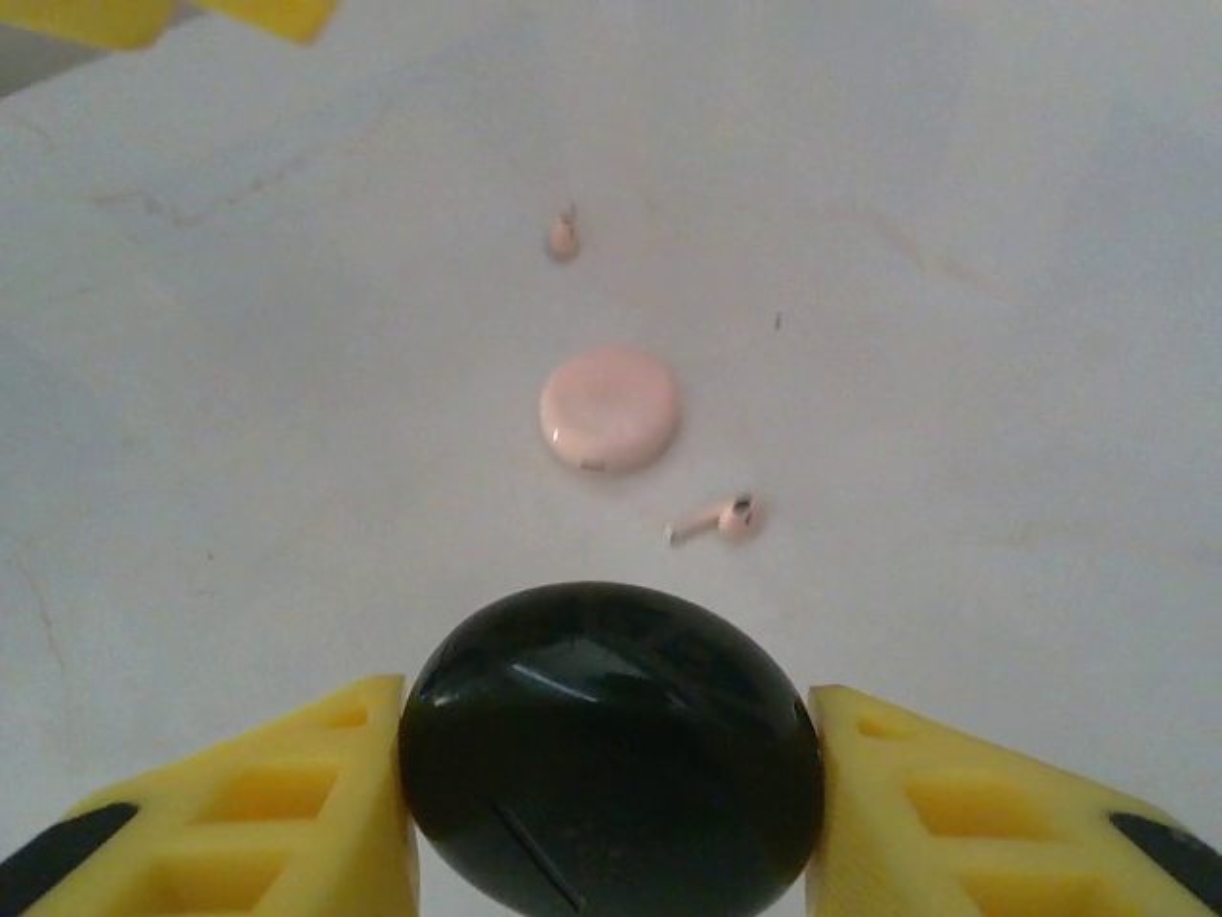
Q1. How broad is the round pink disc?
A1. approximately 49 mm

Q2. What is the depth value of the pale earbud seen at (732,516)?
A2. approximately 242 mm

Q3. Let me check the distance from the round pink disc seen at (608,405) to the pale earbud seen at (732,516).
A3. approximately 58 mm

